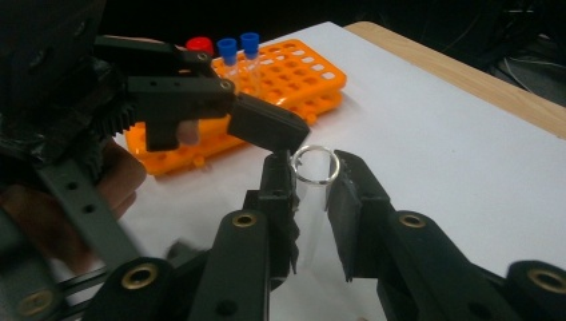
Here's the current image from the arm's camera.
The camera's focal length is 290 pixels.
Input: Can you tell if the point at 401,179 is more than 490 millimetres away from the camera?
Output: No
Input: Taking the point at 437,213 as the reference, how far behind it is the point at 554,151 in depth (millimeters)?
Output: The gap is 42 millimetres.
Input: How far is it from the point at 158,83 over to the point at 538,127 (millimeters)?
Output: That's roughly 394 millimetres.
Input: Tell me the distance from the camera to the point at 158,83. In millimeters, please.
Output: I'd say 135 millimetres.
